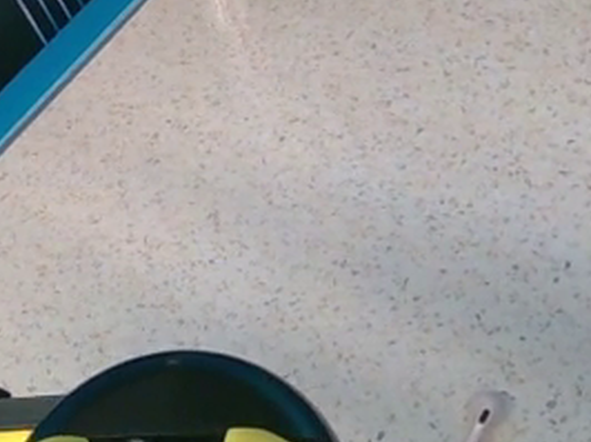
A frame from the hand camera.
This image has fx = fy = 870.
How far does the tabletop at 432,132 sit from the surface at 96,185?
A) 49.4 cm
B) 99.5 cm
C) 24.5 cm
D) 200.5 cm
C
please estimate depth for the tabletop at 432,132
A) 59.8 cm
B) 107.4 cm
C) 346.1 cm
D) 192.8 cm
A
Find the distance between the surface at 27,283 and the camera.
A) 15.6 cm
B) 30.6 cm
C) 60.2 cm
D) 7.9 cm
C
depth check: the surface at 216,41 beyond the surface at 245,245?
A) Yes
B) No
A
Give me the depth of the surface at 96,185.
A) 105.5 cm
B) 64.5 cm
B
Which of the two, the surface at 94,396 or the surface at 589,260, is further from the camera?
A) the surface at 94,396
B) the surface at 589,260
B
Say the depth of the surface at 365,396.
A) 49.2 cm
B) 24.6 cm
A
